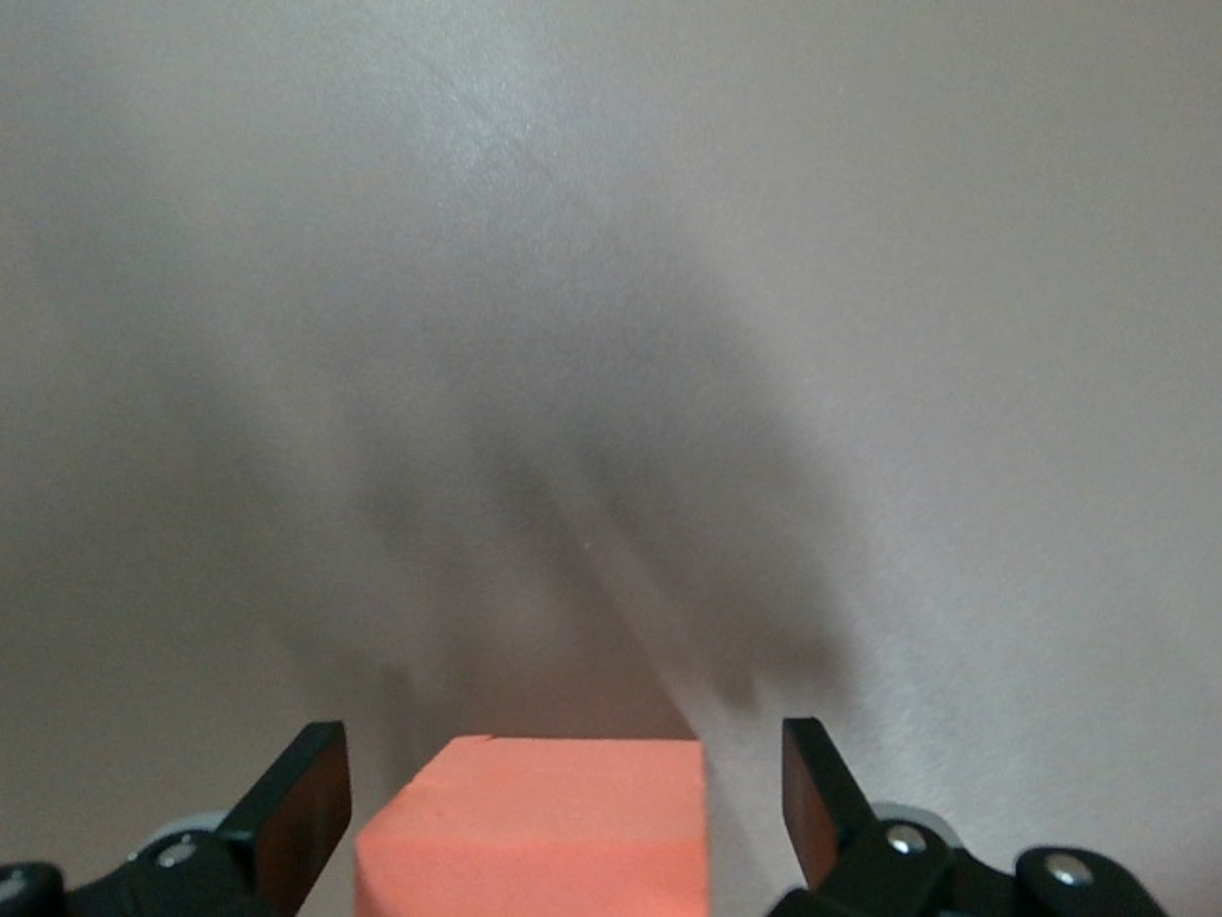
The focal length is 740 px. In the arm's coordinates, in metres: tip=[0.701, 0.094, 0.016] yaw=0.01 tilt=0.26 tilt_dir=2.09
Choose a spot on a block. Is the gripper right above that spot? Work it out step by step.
Block: at (510, 826)
Spot straight below the gripper: (581, 710)
Error right in the picture ≈ -0.005 m
Error up in the picture ≈ -0.011 m
Picture right, in the arm's axes = (cos(yaw), sin(yaw)) = (cos(0.01), sin(0.01)) = (1.000, 0.010)
Picture up, in the arm's axes = (-sin(yaw), cos(yaw)) = (-0.010, 1.000)
Move = error right * picture right + error up * picture up = -0.005 * (1.000, 0.010) + (-0.011) * (-0.010, 1.000) = (-0.005, -0.011) m
Goal = tip + move = (0.701, 0.094) + (-0.005, -0.011) = (0.696, 0.083) m
Distance to move = sqrt((-0.005)^2 + (-0.011)^2) = 0.012 m
Lined up (within 0.02 m)? 0.012 < 0.02, so yes
